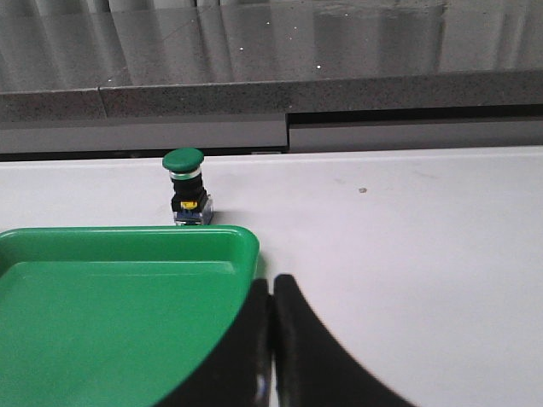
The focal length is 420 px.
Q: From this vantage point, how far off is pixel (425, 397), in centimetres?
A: 26
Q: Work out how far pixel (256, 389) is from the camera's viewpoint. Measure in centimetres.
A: 7
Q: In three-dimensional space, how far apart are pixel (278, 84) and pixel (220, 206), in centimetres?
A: 16
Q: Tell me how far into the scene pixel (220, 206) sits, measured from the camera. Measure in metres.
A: 0.45
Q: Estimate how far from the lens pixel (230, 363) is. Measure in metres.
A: 0.07
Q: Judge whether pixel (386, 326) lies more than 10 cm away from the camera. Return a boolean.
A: true
